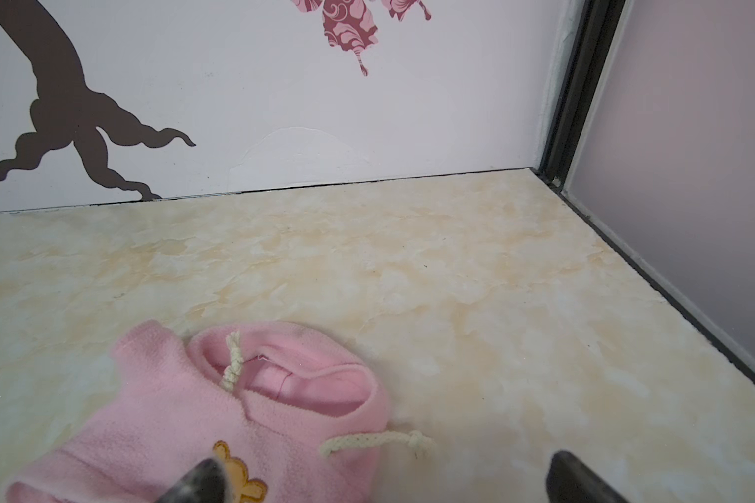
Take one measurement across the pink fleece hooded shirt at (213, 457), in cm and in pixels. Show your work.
Actual span: about 18.9 cm
Endpoints: (44, 456), (376, 459)
Span in pixels = sqrt((376 - 44)^2 + (459 - 456)^2) = 332 px
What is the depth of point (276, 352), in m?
0.23
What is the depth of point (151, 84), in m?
0.39
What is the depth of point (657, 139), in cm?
33.7
